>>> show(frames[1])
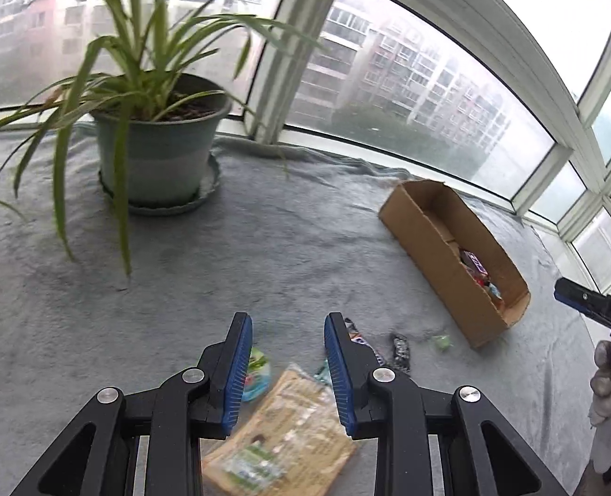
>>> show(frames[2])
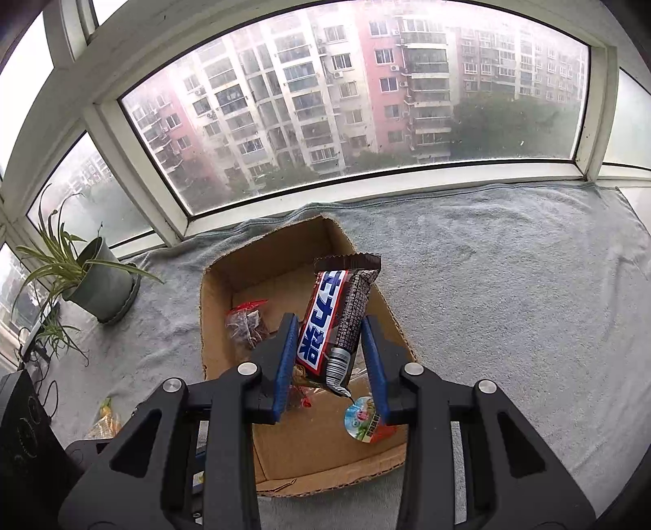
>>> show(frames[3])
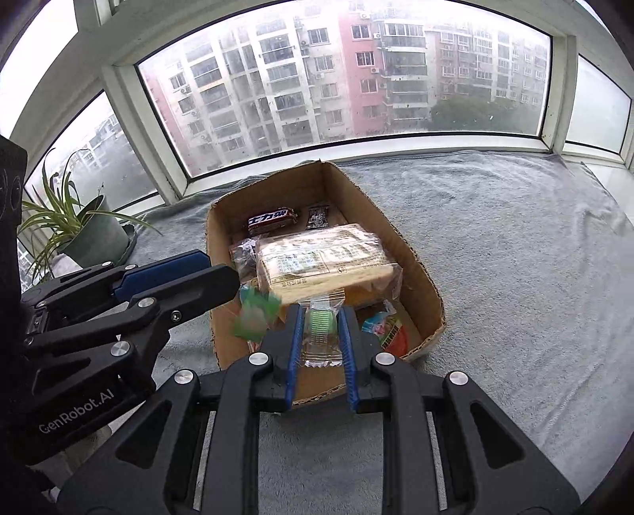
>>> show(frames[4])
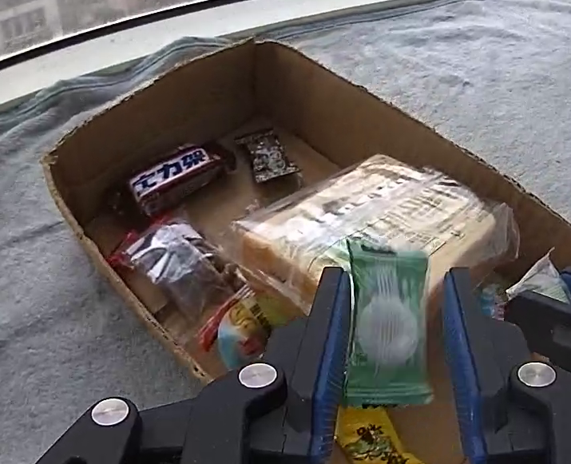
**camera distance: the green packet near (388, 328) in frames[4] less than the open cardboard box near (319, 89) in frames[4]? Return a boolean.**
True

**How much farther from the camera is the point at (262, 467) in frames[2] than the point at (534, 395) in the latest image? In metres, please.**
0.102 meters.

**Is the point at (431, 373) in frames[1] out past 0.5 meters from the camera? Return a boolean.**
False

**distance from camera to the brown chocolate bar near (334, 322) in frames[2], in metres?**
~0.109 meters.

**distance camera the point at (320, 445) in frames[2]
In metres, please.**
~0.181 meters.

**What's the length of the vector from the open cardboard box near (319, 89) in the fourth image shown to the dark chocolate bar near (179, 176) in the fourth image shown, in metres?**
~0.101 meters.

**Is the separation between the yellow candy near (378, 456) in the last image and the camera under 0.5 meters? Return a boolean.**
True

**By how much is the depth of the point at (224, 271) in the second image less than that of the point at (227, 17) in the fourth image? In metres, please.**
0.105 meters.

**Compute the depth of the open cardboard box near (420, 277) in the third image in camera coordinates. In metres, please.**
~0.181 meters.

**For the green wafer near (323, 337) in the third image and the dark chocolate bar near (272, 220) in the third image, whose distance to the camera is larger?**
The dark chocolate bar.

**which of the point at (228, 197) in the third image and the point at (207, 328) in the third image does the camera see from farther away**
The point at (228, 197) in the third image.

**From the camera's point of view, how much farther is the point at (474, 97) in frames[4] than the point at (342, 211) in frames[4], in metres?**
~0.159 meters.

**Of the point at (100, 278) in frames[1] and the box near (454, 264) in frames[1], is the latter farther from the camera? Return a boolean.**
True

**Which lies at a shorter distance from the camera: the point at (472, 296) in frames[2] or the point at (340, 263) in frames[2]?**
The point at (340, 263) in frames[2].

